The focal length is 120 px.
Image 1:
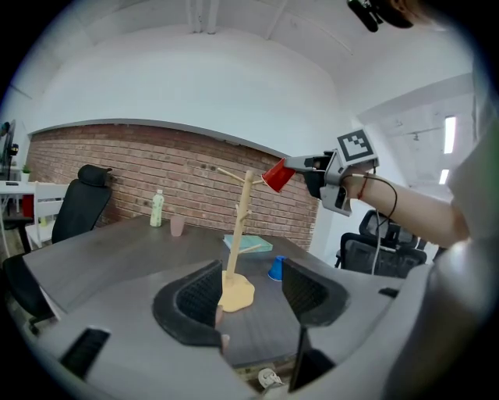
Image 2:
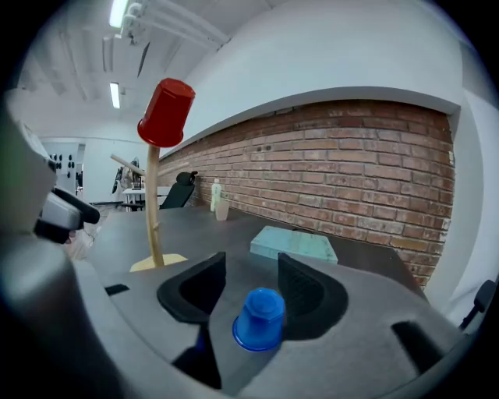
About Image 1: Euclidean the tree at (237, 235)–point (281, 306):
24.1 cm
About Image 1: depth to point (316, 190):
27.1 cm
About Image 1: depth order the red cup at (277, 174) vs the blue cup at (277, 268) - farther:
The blue cup
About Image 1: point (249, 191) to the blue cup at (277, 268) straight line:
31.0 cm
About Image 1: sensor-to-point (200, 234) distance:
67.9 cm
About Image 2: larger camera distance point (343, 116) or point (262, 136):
Point (262, 136)
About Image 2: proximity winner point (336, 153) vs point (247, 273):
Point (247, 273)
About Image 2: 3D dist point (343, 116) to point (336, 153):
19.7 cm
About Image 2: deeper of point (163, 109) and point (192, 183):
Point (192, 183)
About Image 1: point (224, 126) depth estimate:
71.4 cm
